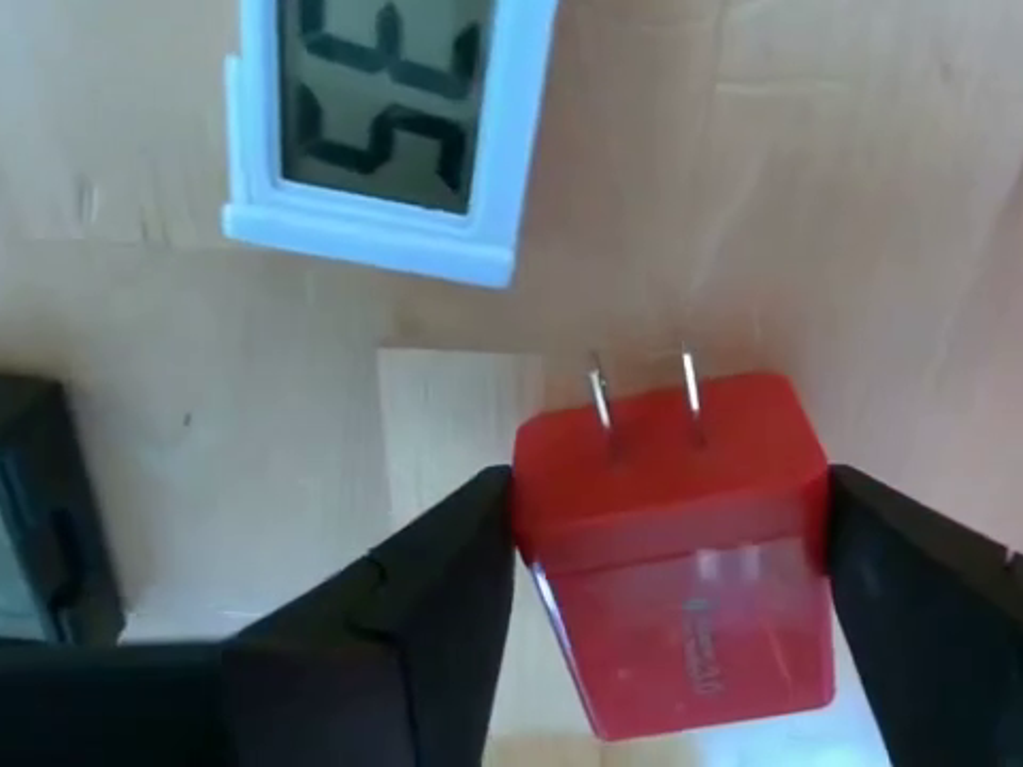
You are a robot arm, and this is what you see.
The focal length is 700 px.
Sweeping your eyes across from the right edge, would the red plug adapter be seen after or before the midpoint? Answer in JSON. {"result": "before"}
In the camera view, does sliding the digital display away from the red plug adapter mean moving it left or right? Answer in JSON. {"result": "left"}
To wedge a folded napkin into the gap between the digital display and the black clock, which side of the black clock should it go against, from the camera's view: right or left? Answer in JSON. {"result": "right"}
